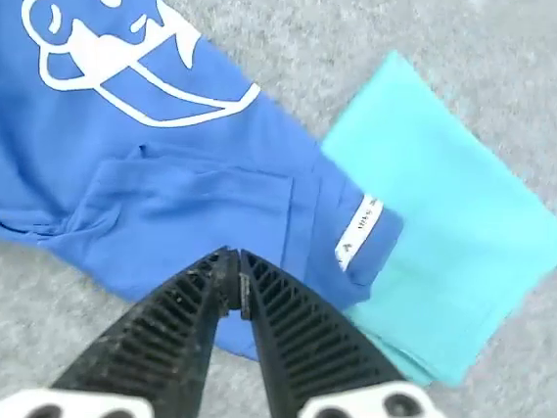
**Question:** What's the camera depth reading for the white label at column 359, row 231 (m)?
**Answer:** 0.234

**Question:** which one is more distant pixel column 54, row 16 or pixel column 476, row 211
**Answer:** pixel column 476, row 211

**Question:** Who is nearer to the camera, pixel column 259, row 289 or pixel column 394, row 229?
**Answer:** pixel column 259, row 289

**Question:** What's the depth to pixel column 191, row 223 (m)?
**Answer:** 0.231

**Question:** What distance is pixel column 142, row 125 from the camera at (m)?
**Answer:** 0.223

**Question:** How much distance lies between the white label at column 359, row 231 and pixel column 259, row 289, point to point (m)?
**Answer:** 0.124

